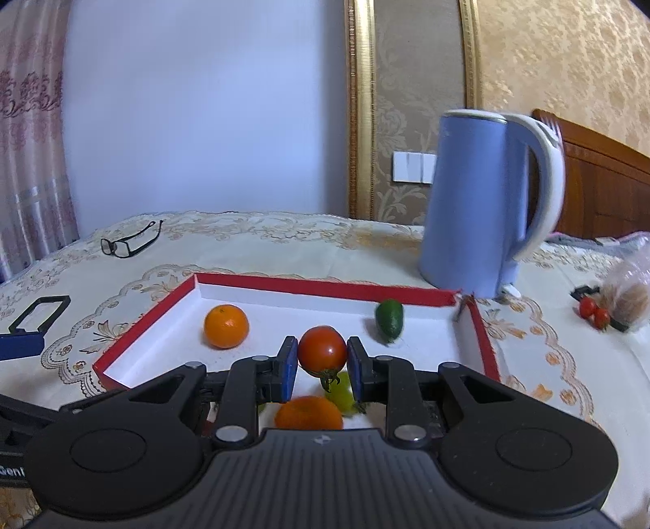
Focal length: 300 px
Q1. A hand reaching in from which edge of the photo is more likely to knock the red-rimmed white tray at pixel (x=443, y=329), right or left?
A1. right

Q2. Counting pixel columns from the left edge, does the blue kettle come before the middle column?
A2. no

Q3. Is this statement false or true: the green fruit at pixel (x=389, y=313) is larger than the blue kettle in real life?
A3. false

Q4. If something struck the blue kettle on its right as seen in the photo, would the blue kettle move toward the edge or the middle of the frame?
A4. the middle

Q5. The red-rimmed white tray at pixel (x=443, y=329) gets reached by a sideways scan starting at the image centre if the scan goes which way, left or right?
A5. right

